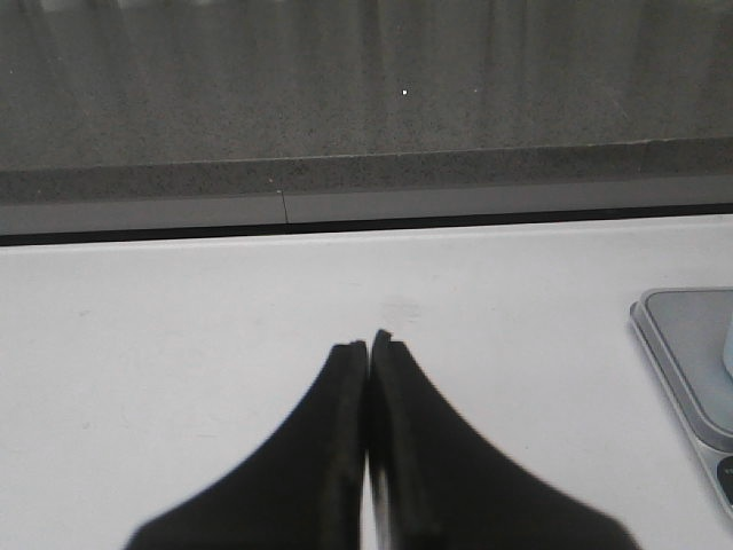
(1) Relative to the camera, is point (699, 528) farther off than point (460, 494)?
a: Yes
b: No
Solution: a
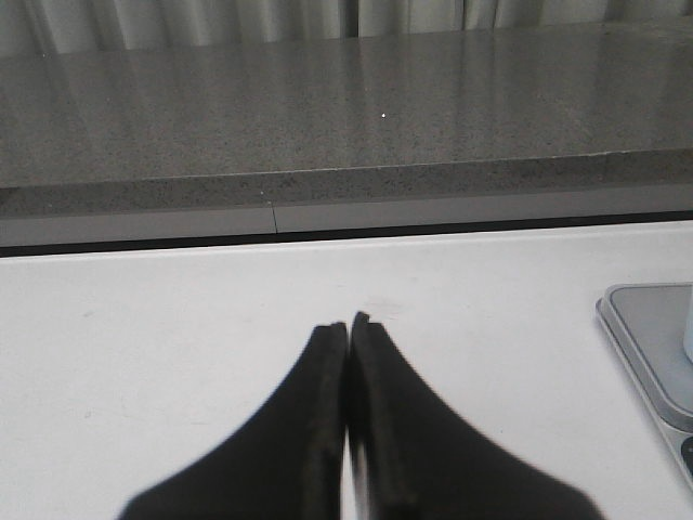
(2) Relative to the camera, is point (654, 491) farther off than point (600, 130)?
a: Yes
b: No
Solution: b
